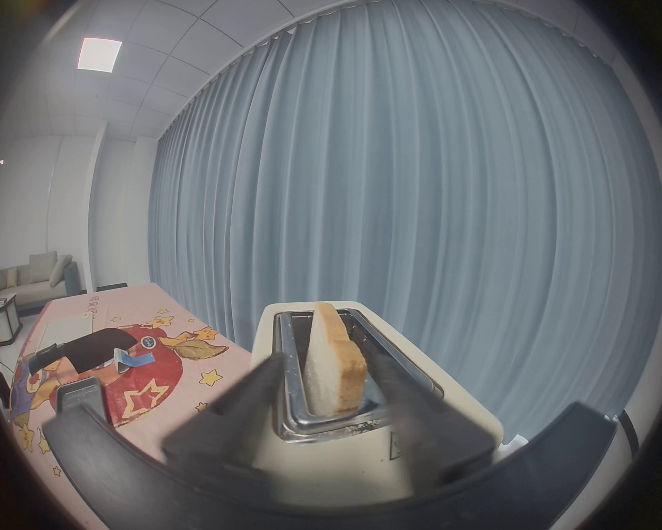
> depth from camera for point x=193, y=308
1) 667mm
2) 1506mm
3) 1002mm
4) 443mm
2) 1506mm
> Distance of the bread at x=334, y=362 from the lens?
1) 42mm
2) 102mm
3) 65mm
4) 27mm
3) 65mm
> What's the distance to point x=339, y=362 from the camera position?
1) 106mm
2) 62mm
2) 62mm
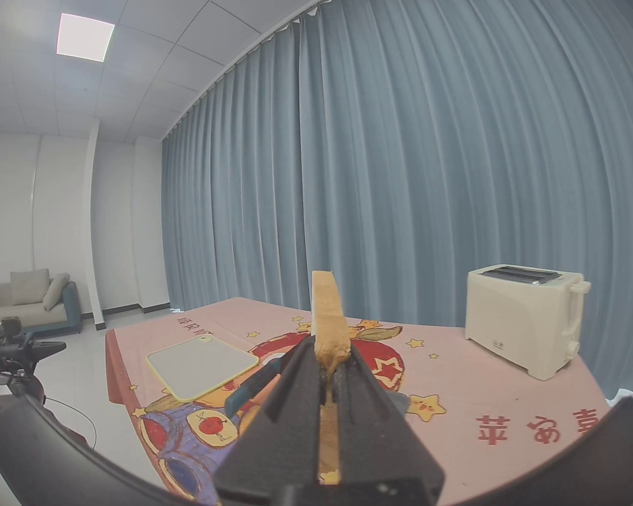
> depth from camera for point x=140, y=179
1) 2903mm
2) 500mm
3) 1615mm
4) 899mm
1) 2903mm
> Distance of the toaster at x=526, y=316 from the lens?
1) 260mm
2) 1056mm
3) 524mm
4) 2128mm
1) 260mm
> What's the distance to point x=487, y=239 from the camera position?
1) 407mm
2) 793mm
2) 793mm
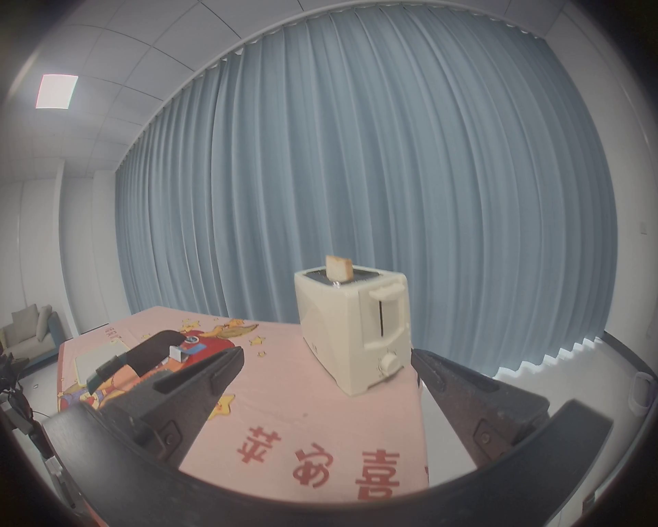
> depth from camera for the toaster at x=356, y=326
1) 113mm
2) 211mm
2) 211mm
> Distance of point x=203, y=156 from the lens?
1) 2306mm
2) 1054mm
2) 1054mm
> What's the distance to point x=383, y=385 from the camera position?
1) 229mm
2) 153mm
1) 229mm
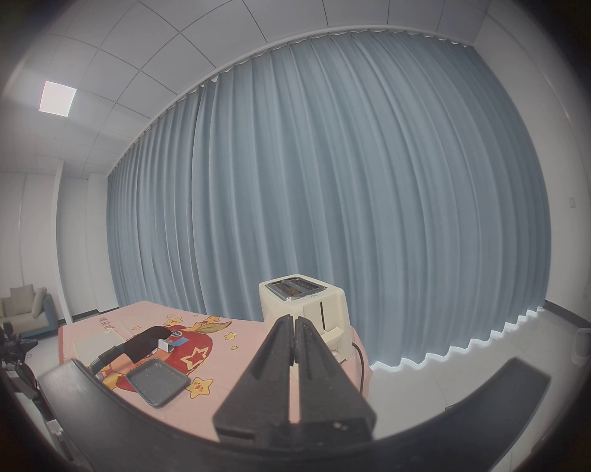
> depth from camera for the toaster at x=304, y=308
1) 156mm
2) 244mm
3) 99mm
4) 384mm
2) 244mm
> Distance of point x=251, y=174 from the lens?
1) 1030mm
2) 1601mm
1) 1030mm
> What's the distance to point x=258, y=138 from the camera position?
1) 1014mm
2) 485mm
1) 1014mm
